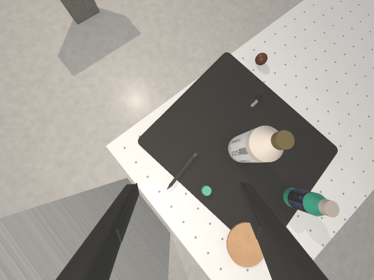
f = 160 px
**Question:** The bottle near (260, 145) and the ball near (261, 59): distance? Use centimetres. Reply in plain English.
**Answer:** Close to 27.3cm.

**Question:** How far from the camera would you say the ball near (261, 59) is? Use centimetres. Reply in plain English.
**Answer:** The camera is 41.0cm from the ball near (261, 59).

**Question:** I'd like the distance from the camera to the cap near (206, 190). Use centimetres. Reply in plain English.
**Answer:** Estimated at 36.0cm.

